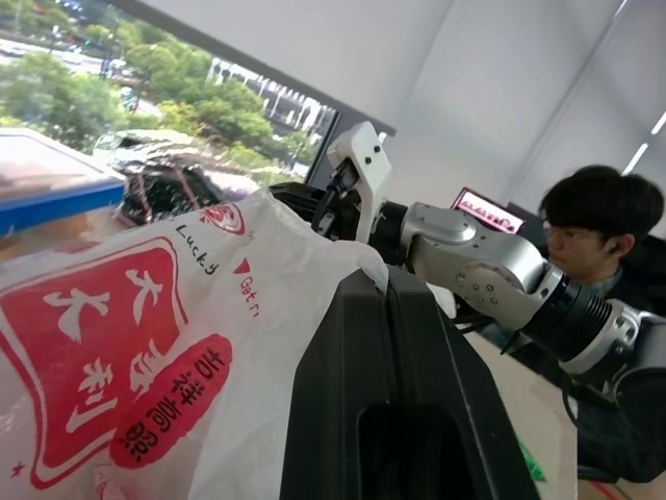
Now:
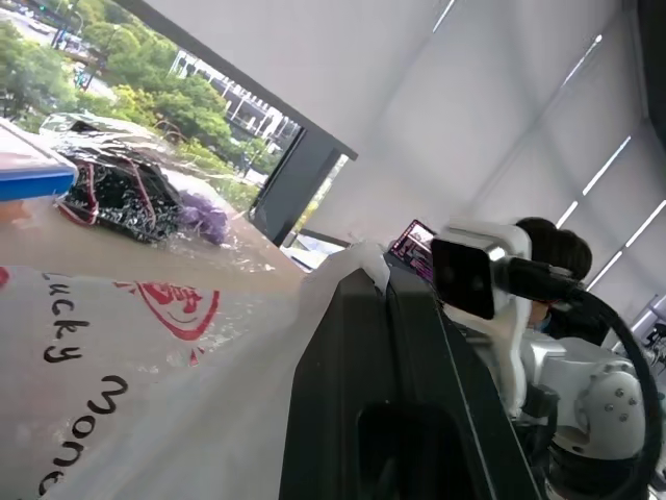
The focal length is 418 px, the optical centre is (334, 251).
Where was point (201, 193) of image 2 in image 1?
[244, 188]
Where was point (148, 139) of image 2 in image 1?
[188, 144]
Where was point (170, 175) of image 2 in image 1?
[213, 175]
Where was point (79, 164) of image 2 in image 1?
[129, 176]
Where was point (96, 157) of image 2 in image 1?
[143, 168]
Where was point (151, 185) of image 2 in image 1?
[195, 187]
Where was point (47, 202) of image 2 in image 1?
[106, 213]
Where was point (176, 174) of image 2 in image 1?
[219, 174]
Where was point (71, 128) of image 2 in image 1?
[119, 145]
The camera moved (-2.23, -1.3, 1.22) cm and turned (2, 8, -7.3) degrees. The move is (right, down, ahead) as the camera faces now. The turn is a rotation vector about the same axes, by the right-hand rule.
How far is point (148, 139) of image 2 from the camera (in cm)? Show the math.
Same point in image 1: (188, 144)
Lens distortion: small
Corrected for the turn = (188, 144) rotated by (-2, -8, 7.3) degrees = (136, 131)
Disparity in x = 136 - 148 = -12 px
Pixels from centre = 136 - 334 = -198 px
Depth = (focal length * move right - pixels from centre * move ahead) / disparity = (418 * (-2.23) - (-198) * 1.22) / (-12) = (-932.14 - (-241.56)) / (-12) = -690.58 / (-12) = 57.5 cm
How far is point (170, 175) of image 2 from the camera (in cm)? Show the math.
Same point in image 1: (213, 175)
Lens distortion: small
Corrected for the turn = (213, 175) rotated by (-2, -8, 7.3) degrees = (158, 167)
Disparity in x = 158 - 170 = -12 px
Pixels from centre = 158 - 334 = -176 px
Depth = (focal length * move right - pixels from centre * move ahead) / disparity = (418 * (-2.23) - (-176) * 1.22) / (-12) = (-932.14 - (-214.72)) / (-12) = -717.42 / (-12) = 59.8 cm
